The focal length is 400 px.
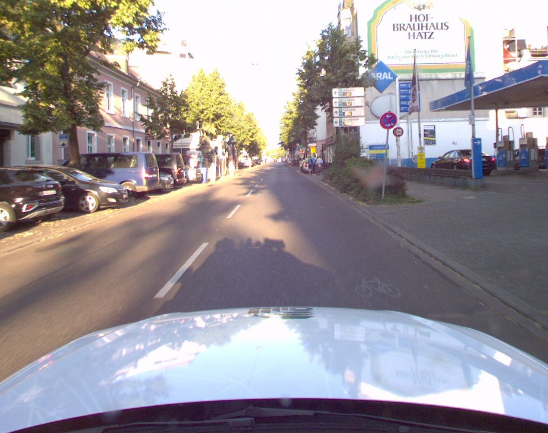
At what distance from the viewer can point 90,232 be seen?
9.39m

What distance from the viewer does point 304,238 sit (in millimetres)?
7602

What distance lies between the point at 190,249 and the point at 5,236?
4776 millimetres

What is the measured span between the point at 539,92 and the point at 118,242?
2084cm

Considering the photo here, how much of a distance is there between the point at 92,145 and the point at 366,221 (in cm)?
2262

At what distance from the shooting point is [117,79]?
2986 cm

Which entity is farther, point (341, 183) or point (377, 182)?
point (341, 183)

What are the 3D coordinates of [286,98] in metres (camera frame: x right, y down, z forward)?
(1.59, -14.73, 49.09)

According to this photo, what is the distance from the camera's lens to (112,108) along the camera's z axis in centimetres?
2928

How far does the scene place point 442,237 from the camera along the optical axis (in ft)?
23.9

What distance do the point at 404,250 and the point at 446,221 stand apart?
2718 mm

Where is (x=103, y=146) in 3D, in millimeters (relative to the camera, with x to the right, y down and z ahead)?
(-12029, -4955, 27868)

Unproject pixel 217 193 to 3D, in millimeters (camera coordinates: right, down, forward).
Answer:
(-2609, -1101, 18442)

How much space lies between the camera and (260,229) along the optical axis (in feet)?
28.1

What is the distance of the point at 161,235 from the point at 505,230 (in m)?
6.77

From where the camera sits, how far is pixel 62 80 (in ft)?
39.9

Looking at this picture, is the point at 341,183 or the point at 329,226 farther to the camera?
the point at 341,183

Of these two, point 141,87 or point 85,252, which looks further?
point 141,87

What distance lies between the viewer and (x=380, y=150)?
34.6m

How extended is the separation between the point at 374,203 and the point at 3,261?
9441 mm

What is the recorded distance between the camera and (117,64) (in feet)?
43.5

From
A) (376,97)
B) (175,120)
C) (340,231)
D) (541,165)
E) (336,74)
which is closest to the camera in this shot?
(340,231)

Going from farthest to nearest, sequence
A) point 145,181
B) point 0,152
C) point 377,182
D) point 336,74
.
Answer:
point 336,74
point 0,152
point 145,181
point 377,182
